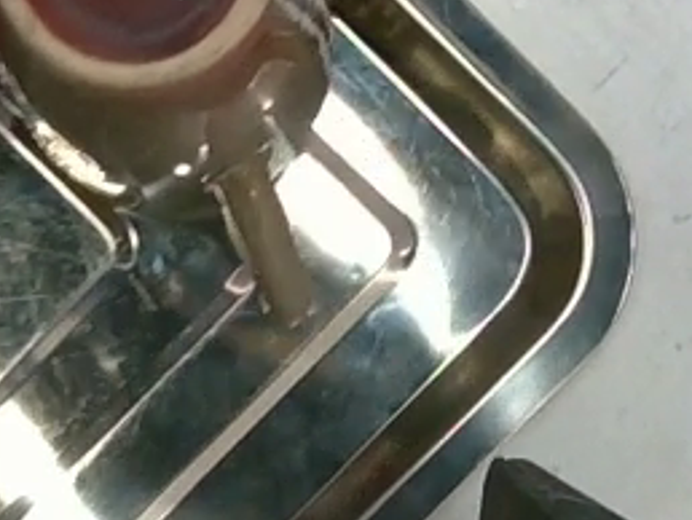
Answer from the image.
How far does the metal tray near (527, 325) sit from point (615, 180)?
3.6 cm.
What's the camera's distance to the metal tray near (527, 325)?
23.6 cm.
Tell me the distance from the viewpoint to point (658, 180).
24.5 cm.
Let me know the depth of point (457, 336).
23.9 cm.
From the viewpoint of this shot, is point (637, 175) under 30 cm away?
Yes.
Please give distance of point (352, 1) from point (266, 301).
6.8 cm.
